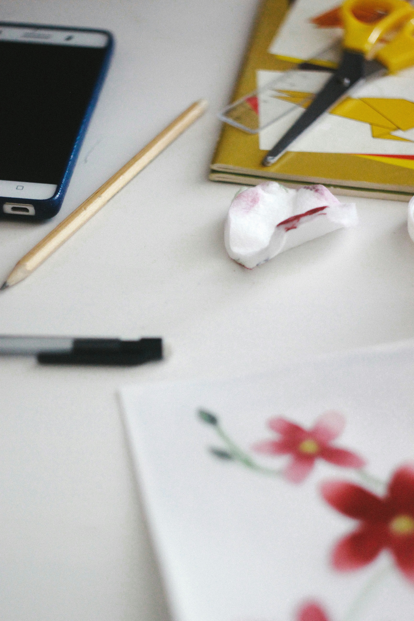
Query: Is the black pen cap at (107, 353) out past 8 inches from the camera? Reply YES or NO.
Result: YES.
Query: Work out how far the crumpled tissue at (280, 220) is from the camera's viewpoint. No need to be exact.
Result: Approx. 12 inches.
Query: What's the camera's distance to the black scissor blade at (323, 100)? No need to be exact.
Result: Approx. 14 inches.
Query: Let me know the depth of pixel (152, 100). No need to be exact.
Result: Approx. 15 inches.
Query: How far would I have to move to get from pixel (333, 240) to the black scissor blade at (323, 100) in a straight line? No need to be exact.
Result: Approx. 3 inches.
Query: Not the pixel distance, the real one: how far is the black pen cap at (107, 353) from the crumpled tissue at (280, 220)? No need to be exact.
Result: Approx. 4 inches.
